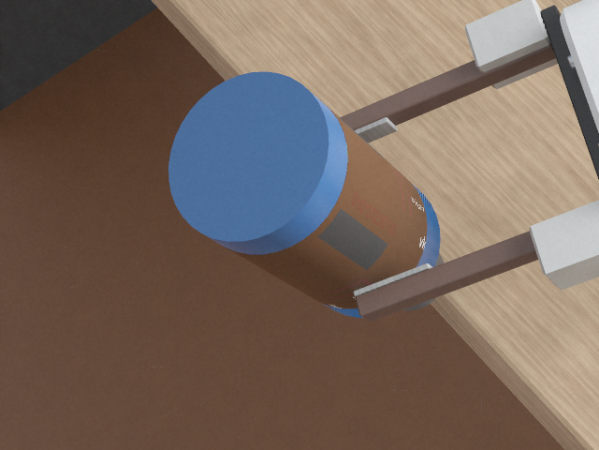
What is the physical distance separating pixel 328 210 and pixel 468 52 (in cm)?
36.6

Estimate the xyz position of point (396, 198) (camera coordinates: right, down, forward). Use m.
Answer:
(0.034, -0.009, 0.459)

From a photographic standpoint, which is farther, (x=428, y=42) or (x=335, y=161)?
(x=428, y=42)

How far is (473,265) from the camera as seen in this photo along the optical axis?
45.2cm

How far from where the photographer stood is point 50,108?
5.920 ft

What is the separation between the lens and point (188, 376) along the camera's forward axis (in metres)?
1.641

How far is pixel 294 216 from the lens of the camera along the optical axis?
406 millimetres

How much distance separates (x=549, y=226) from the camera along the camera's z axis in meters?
0.439

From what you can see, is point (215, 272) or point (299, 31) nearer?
point (299, 31)

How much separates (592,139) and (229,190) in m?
0.125

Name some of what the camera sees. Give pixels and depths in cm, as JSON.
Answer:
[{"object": "bottle", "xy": [298, 191], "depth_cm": 40.8}]

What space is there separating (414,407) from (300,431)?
0.143 m

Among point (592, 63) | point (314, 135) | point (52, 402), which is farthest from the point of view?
point (52, 402)

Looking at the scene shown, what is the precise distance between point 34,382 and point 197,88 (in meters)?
0.463

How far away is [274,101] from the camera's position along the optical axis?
16.60 inches

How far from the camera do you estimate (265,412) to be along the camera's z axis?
63.83 inches

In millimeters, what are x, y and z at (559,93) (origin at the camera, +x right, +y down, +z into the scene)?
(147, -75, 748)

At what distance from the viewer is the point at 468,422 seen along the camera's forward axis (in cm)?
161.6
